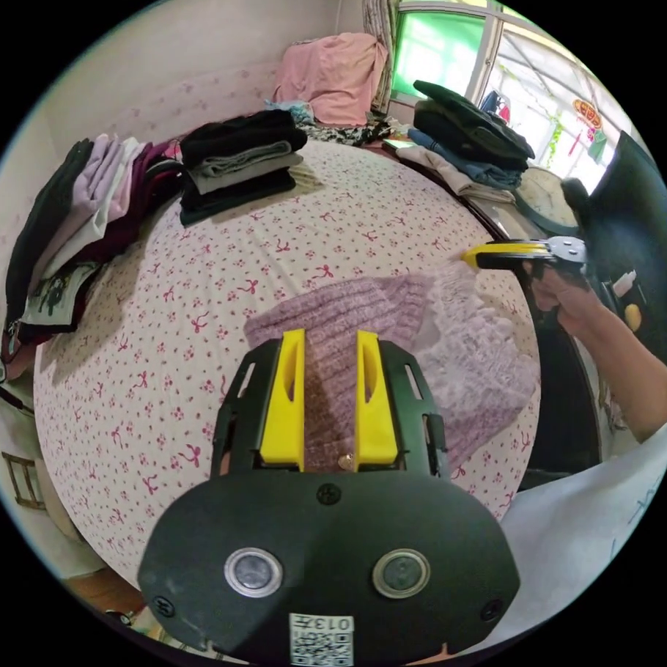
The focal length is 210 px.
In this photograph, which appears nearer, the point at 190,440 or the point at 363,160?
the point at 190,440

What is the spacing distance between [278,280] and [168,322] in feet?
0.533

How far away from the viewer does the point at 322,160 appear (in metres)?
0.432

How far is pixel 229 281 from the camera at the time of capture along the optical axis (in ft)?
0.837

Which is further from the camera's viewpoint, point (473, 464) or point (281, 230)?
point (281, 230)

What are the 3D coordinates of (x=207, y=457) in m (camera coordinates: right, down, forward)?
(-0.131, 0.128, 0.168)

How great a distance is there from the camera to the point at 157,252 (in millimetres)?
274

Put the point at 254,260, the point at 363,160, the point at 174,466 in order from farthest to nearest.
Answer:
the point at 363,160, the point at 254,260, the point at 174,466

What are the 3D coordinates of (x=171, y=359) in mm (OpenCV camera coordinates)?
(-197, 31, 205)

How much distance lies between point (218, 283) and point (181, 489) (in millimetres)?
263

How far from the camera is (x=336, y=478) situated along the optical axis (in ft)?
0.161

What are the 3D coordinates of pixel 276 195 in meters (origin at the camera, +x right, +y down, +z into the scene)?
(-0.111, -0.273, 0.346)

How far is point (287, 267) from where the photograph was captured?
0.270 metres

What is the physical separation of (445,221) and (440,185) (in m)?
0.191

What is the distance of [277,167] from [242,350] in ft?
1.118

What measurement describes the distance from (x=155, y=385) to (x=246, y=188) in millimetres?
363

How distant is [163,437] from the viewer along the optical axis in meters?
0.167

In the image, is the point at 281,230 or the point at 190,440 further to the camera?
the point at 281,230

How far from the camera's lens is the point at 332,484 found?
4.8cm

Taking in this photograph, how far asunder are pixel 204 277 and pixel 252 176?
0.700ft

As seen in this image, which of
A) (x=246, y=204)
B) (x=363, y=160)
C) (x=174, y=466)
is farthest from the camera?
(x=363, y=160)

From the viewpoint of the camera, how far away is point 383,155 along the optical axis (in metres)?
0.501

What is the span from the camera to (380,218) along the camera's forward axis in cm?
33.1
